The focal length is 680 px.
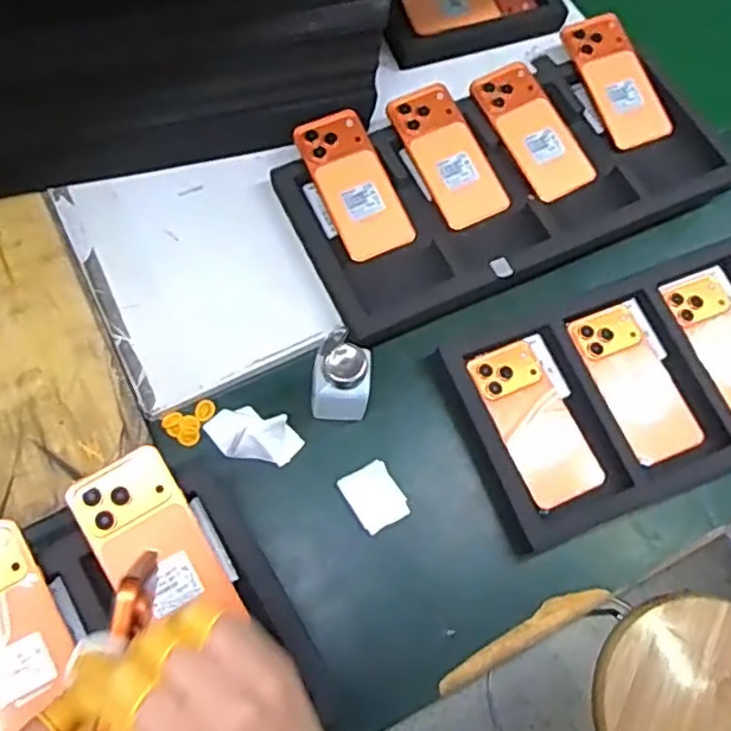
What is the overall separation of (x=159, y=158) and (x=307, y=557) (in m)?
0.50

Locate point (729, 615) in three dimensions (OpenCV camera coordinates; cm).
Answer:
(54.1, 37.4, 105.4)

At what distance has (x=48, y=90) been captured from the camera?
0.70 m

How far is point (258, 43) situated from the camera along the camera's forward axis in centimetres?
67.3

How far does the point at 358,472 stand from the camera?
70.8 cm

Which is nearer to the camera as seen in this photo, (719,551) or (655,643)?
(655,643)

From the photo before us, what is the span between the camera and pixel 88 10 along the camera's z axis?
648mm

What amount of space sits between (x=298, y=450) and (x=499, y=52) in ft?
2.01

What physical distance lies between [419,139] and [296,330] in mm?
271

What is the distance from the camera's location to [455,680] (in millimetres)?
658

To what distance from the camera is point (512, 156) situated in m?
0.82

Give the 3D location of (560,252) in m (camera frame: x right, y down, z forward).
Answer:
(0.216, -0.126, 0.775)

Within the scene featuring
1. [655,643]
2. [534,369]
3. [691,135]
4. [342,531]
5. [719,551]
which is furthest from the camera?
[719,551]

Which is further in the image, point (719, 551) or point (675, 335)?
point (719, 551)

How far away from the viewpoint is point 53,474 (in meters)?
0.68

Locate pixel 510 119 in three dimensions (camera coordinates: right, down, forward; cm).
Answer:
(17.3, -29.5, 83.1)

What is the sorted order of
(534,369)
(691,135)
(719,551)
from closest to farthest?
(534,369)
(691,135)
(719,551)

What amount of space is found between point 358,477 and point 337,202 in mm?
306

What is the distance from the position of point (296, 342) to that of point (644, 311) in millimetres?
405

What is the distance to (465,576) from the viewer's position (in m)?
0.69

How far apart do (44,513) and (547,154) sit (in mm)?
689

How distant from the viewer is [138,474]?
538 mm

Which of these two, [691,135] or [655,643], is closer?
[691,135]
